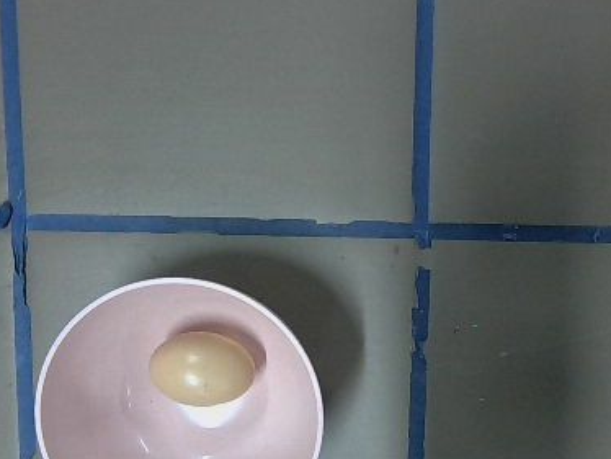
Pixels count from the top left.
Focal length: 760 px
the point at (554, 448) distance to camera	0.44 metres
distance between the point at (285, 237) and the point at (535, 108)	0.16 metres
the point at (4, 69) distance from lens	0.47 metres
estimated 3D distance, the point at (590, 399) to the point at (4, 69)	0.40 metres
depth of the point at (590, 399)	0.44 metres
